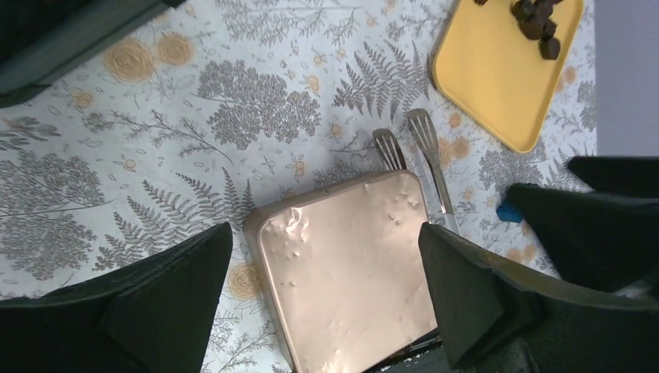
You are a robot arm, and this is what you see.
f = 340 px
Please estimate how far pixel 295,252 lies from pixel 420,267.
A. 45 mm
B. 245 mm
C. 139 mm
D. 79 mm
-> C. 139 mm
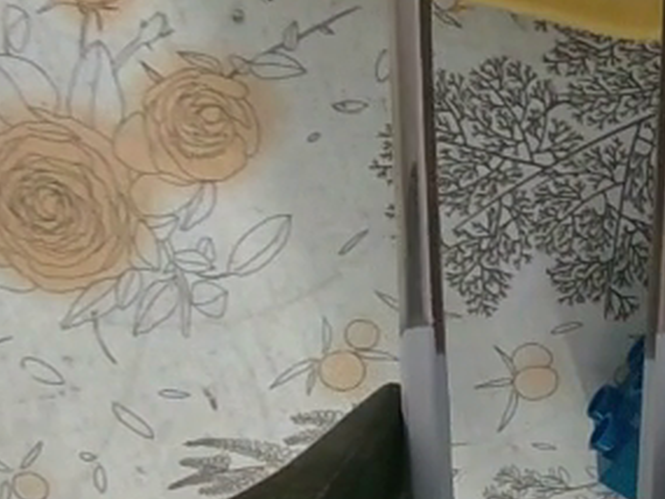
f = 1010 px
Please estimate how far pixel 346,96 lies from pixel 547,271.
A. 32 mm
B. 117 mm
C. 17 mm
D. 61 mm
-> D. 61 mm
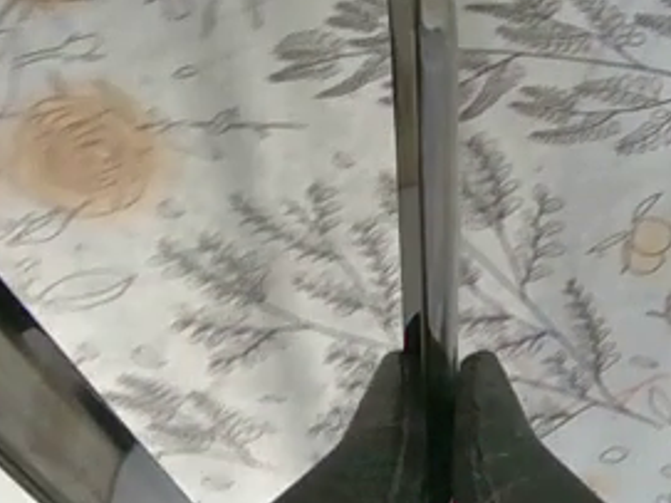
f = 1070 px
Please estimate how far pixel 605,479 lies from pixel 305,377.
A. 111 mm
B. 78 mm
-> B. 78 mm
